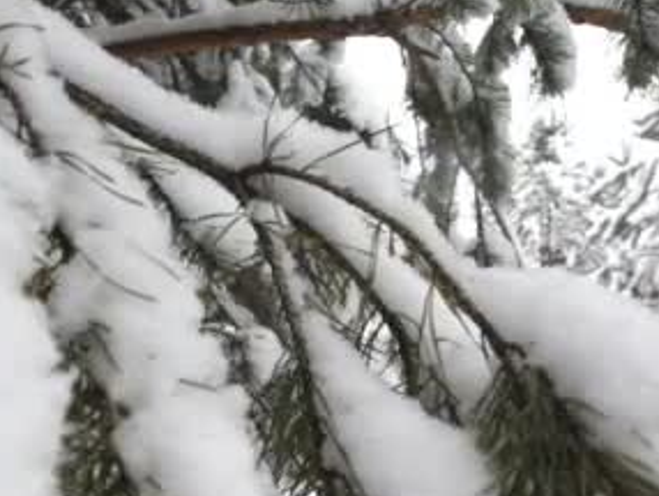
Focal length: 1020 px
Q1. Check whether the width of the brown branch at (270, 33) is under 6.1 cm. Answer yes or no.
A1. Yes.

